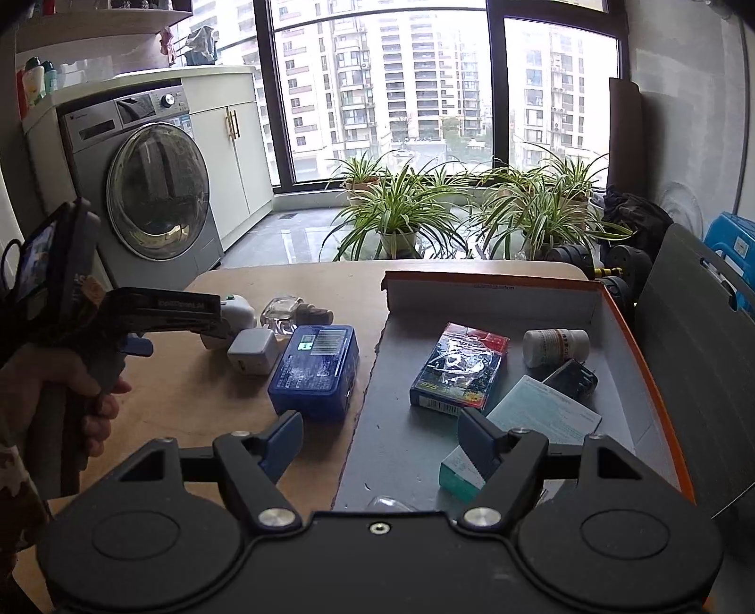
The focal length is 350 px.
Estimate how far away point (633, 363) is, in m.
0.237
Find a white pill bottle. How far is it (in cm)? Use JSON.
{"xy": [557, 347], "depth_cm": 27.3}
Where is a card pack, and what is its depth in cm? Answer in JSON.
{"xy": [460, 369], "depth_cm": 27.6}
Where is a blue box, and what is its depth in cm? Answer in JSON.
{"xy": [314, 371], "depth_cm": 27.4}
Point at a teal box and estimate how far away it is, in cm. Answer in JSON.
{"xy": [543, 421], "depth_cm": 21.3}
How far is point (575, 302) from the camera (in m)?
0.321
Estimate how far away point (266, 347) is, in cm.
31.5
